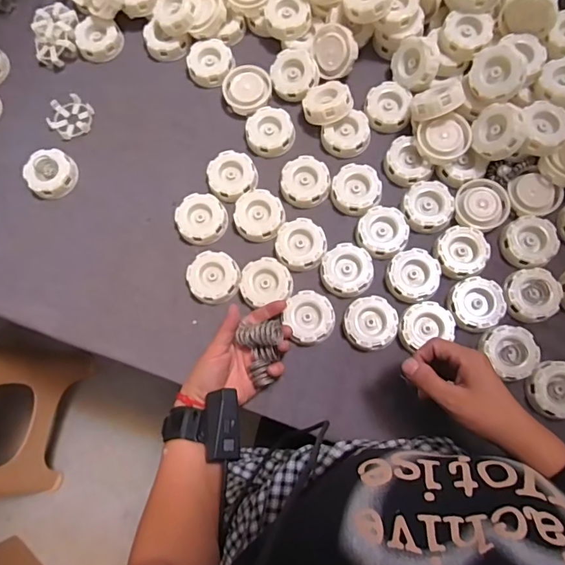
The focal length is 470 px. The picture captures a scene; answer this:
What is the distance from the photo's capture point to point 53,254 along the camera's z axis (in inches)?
24.31

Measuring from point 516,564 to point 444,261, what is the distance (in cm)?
36.3

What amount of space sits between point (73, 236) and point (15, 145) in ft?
0.517

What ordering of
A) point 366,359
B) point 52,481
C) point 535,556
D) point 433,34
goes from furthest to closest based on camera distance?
point 52,481
point 433,34
point 366,359
point 535,556

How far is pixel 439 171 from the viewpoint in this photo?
0.593m

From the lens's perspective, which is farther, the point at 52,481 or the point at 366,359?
the point at 52,481

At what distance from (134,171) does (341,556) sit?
53.2 centimetres

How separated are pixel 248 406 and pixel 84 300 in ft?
0.817

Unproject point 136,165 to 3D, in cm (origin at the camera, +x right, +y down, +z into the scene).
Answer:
(-19.3, -15.4, 63.7)

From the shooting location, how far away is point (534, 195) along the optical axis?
22.46 inches

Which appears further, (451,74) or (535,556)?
(451,74)

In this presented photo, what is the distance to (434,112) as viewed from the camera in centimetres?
55.8

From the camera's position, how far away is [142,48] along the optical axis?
0.678m

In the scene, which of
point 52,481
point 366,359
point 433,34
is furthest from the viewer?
point 52,481

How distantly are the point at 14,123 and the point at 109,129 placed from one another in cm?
13.2

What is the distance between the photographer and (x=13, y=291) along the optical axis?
602mm

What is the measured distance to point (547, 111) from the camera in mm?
544

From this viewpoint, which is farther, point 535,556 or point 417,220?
point 417,220

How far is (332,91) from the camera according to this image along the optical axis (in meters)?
0.608

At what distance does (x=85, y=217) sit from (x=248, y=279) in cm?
23.8

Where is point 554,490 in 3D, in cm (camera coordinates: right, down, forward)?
(18.3, 14.0, 30.6)

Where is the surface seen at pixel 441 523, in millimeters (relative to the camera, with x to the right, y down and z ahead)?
(98, 148, 282)

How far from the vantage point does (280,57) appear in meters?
0.624
